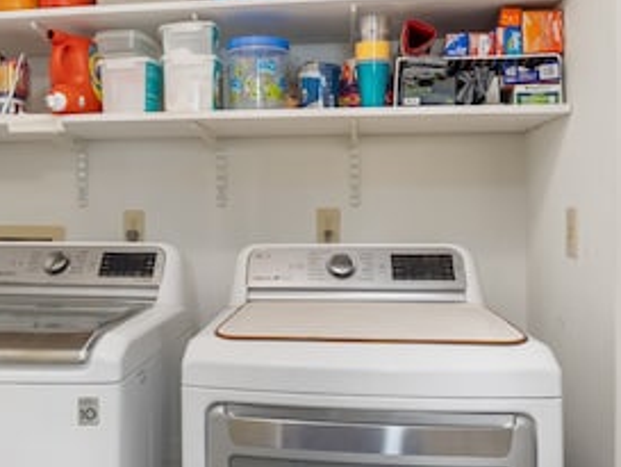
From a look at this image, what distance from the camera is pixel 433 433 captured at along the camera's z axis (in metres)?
1.22

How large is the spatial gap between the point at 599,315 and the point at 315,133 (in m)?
0.97

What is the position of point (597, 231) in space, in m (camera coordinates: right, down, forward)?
(0.60, -0.01, 1.49)

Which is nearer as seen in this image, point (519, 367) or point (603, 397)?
point (519, 367)

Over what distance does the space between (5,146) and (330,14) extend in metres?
1.23

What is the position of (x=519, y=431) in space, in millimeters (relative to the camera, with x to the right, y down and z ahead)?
(362, 348, 1226)

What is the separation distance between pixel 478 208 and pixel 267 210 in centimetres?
67

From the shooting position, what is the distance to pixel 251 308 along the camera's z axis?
1649mm

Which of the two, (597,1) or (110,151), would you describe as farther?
(110,151)

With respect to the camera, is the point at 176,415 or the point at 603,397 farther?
the point at 176,415

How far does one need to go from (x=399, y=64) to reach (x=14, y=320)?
1.17 m

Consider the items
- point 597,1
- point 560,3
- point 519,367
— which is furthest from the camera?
point 560,3

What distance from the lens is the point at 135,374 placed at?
1396 millimetres

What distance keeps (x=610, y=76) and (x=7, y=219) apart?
6.15 feet

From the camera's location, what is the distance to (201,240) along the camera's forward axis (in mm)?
2153

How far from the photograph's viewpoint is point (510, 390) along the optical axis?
1227mm

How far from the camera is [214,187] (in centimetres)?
215

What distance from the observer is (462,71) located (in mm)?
1714

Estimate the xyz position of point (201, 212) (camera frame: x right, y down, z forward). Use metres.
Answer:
(-0.38, -0.07, 2.15)

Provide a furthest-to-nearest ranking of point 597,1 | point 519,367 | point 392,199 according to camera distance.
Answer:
point 392,199, point 597,1, point 519,367

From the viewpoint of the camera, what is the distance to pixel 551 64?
5.53 feet

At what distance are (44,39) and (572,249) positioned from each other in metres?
1.62

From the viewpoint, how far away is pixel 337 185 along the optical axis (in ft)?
7.01
